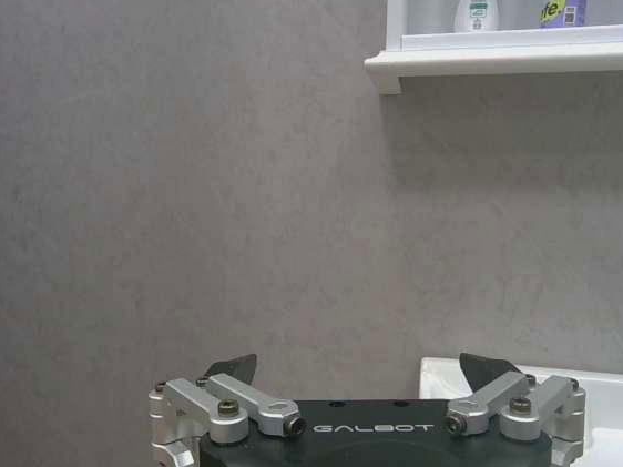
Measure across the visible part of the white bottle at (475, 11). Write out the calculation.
Real size ≈ 4.4 cm
Edge pixels: (457, 11), (498, 11)
Apparent size = 498 − 457 = 41 px
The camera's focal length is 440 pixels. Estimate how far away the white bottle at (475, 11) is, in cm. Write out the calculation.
Distance = focal length × real size ÷ apparent size = 440 × 4.4 ÷ 41 = 47.2 cm
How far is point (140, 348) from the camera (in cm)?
72.8
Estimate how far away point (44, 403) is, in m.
0.79
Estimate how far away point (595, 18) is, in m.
0.49
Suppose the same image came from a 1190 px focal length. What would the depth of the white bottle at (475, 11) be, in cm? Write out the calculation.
Distance = focal length × real size ÷ apparent size = 1190 × 4.4 ÷ 41 = 127.7 cm
